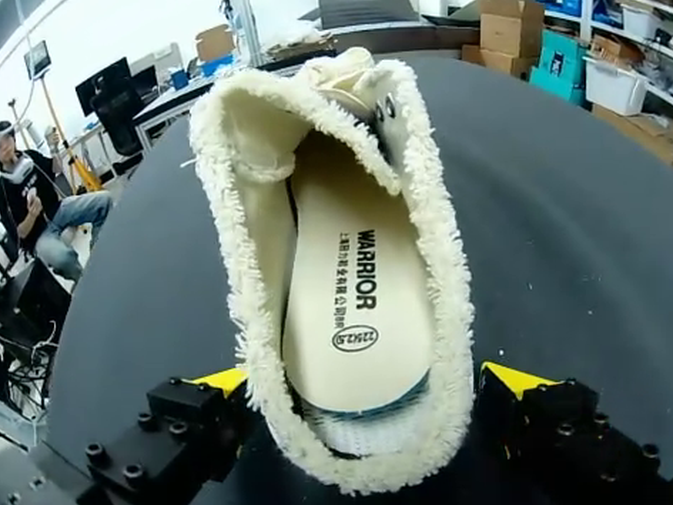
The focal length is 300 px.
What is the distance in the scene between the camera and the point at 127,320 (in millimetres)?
166

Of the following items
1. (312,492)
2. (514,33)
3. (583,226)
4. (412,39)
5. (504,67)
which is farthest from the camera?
(412,39)

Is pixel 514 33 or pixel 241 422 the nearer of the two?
pixel 241 422

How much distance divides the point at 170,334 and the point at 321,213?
114mm

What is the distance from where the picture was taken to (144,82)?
7.056 feet

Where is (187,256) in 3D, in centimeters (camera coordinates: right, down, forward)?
(-10.9, 0.3, 20.0)

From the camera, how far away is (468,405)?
0.06 metres

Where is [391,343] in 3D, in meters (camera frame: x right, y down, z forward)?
(0.019, 0.032, 0.100)

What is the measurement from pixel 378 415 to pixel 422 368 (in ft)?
0.07

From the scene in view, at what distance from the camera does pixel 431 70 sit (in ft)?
1.60

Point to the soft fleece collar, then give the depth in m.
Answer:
(235, 261), 0.088 m

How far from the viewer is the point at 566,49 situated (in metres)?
0.85

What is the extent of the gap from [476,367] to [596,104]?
1578 millimetres

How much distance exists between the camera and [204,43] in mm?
1301

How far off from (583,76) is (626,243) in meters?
1.54

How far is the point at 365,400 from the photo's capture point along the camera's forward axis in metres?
0.09

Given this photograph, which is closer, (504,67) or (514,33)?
(514,33)

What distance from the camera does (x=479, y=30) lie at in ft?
5.01
